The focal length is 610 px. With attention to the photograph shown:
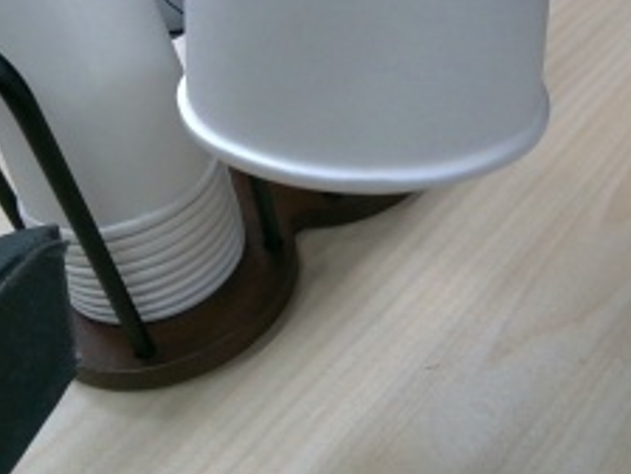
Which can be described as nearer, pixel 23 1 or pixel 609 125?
pixel 23 1

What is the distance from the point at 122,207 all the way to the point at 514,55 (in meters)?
0.130

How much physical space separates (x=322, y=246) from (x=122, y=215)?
0.091m

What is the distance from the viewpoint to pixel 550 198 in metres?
0.259

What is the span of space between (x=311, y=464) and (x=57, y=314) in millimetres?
122

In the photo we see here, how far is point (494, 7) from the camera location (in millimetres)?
93

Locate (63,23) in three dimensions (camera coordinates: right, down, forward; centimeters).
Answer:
(-6.7, -5.6, 15.8)

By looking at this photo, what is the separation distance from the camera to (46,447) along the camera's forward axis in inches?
7.94

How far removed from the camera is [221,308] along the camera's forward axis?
221 mm

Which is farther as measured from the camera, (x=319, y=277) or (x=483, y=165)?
(x=319, y=277)

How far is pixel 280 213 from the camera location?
0.257 meters

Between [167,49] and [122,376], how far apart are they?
0.108m

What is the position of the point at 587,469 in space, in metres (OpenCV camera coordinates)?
(0.075, 0.064, 0.173)

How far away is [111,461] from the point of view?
0.195 m

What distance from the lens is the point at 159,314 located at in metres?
0.217

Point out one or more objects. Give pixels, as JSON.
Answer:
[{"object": "wire cup holder", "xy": [187, 317]}]

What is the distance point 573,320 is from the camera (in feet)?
0.691
